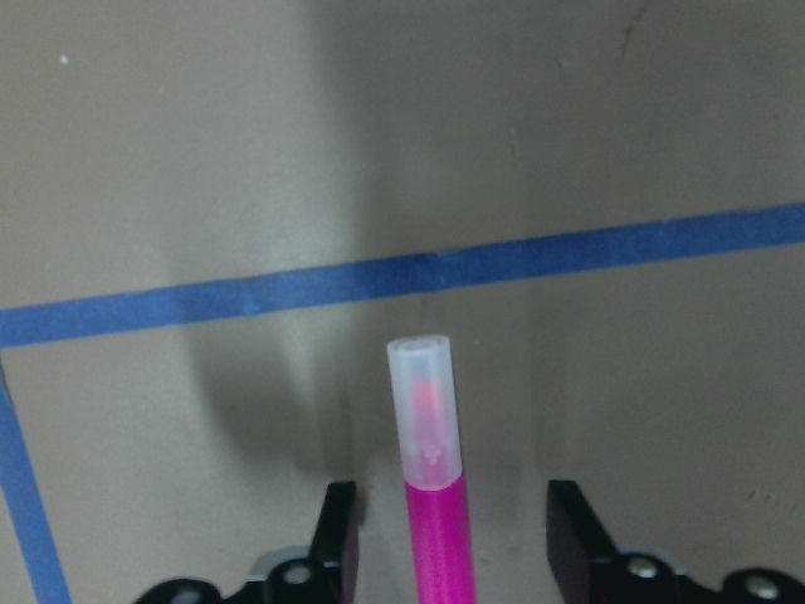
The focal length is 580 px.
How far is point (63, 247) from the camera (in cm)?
14.6
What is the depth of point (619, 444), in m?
0.158
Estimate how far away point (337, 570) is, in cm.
11.7
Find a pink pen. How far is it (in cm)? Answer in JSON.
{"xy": [420, 365], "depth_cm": 14.6}
